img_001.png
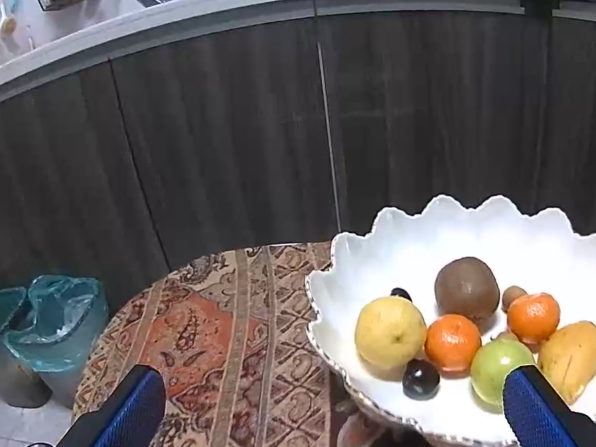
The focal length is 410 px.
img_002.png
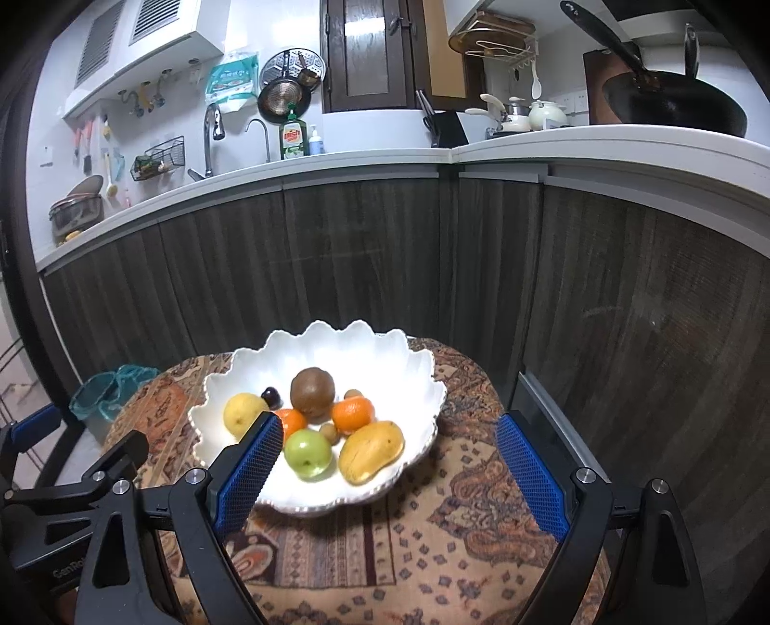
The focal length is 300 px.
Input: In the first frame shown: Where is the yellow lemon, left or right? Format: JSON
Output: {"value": "right"}
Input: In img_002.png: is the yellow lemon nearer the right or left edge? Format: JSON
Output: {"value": "left"}
